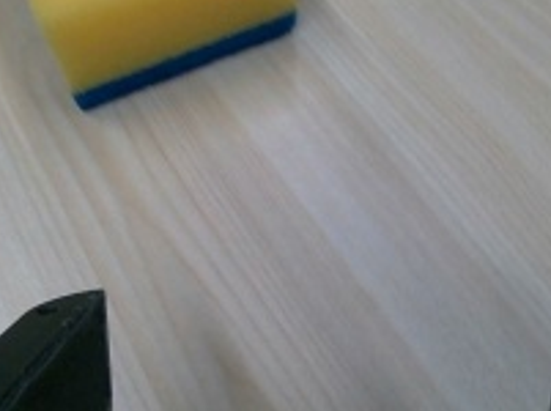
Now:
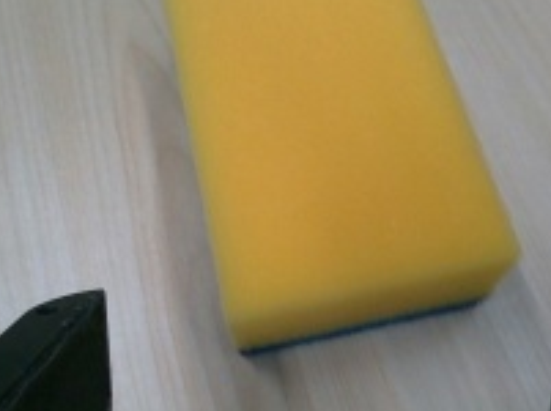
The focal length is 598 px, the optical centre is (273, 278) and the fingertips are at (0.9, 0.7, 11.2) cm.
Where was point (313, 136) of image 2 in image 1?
out of view
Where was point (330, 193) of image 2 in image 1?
out of view
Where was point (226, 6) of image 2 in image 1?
out of view
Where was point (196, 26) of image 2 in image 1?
out of view
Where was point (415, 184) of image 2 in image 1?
out of view
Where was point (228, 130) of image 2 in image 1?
out of view
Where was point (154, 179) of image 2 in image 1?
out of view
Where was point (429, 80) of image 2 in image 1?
out of view
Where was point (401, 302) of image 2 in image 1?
[213, 13]
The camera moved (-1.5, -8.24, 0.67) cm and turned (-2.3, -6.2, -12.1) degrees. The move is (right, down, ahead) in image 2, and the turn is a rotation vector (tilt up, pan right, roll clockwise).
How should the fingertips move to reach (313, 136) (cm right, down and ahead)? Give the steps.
In image 1: out of view, so can't triangulate
Depth ≈ 14.6 cm
Right of the camera = (x - centre x) * depth / focal length = (313 - 273) * 14.6 / 598 = 1.0 cm
Down from the camera = (y - centre y) * depth / focal length = (136 - 278) * 14.6 / 598 = -3.5 cm
From the fingertips = (right, down, depth) - fingertips = (1.0, -3.5, 14.6) - (0.9, 0.7, 11.2) = (0.1, -4.2, 3.4) cm
Between the fingers? no
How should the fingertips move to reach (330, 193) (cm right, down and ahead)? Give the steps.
In image 1: out of view, so can't triangulate
Depth ≈ 14.1 cm
Right of the camera = (x - centre x) * depth / focal length = (330 - 273) * 14.1 / 598 = 1.3 cm
Down from the camera = (y - centre y) * depth / focal length = (193 - 278) * 14.1 / 598 = -2.0 cm
From the fingertips = (right, down, depth) - fingertips = (1.3, -2.0, 14.1) - (0.9, 0.7, 11.2) = (0.4, -2.7, 2.9) cm
Between the fingers? no
